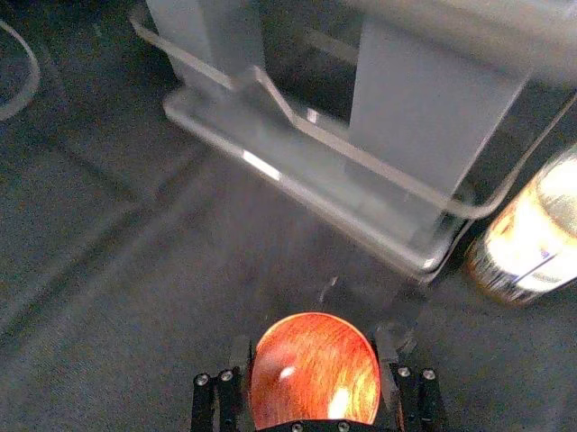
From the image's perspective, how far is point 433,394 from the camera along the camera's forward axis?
129mm

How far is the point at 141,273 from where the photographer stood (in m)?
0.233

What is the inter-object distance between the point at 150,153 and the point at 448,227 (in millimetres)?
226

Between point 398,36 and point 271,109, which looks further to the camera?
point 271,109

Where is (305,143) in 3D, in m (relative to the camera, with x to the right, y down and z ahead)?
(0.013, -0.055, 0.266)

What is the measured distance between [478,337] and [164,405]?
0.185m

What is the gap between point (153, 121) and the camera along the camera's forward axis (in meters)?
0.299

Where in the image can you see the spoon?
(315,370)

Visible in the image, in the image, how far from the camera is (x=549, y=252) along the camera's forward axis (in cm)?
15.7

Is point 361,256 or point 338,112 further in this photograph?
point 338,112

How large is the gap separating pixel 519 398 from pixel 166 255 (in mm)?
226

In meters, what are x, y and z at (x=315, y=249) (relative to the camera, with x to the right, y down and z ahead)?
(0.019, 0.022, 0.237)

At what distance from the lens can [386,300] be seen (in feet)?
0.720

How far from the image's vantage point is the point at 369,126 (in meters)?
0.167

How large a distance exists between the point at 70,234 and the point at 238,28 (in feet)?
0.592

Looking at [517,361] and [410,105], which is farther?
[517,361]

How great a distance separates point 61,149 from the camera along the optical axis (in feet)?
0.940

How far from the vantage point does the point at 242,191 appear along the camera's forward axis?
0.856 ft
